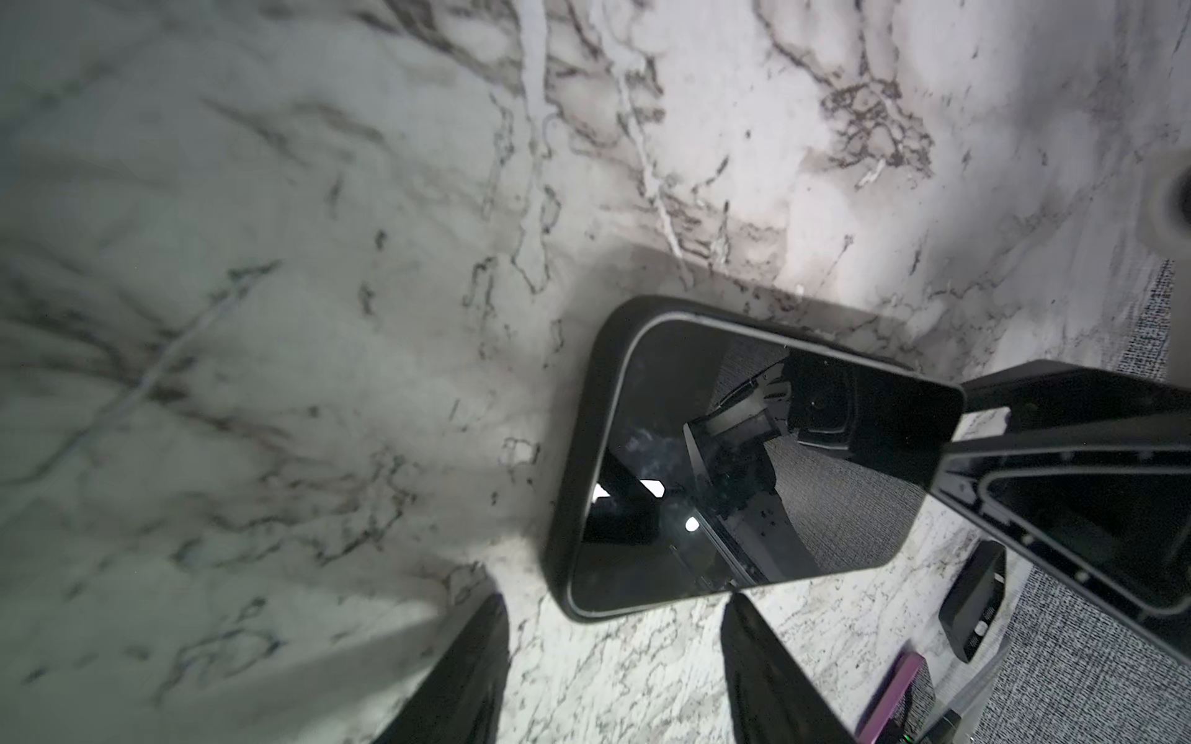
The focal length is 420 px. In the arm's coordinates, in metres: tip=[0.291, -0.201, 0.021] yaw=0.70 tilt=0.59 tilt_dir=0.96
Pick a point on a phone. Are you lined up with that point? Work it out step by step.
Phone: pixel (754, 456)
Going straight down, the gripper lands at: (595, 604)
Gap right in the picture ≈ 0.048 m
Gap up in the picture ≈ 0.025 m
Picture right, in the arm's axes = (cos(yaw), sin(yaw)) = (cos(0.70), sin(0.70)) = (0.765, 0.644)
Picture up, in the arm's axes = (-sin(yaw), cos(yaw)) = (-0.644, 0.765)
Move = gap right * picture right + gap up * picture up = 0.048 * (0.765, 0.644) + 0.025 * (-0.644, 0.765) = (0.021, 0.050) m
Goal = tip + move = (0.291, -0.201) + (0.021, 0.050) = (0.312, -0.151) m
Distance to move = sqrt(0.021^2 + 0.050^2) = 0.054 m
Lined up (within 0.02 m)? 0.054 >= 0.02, so no
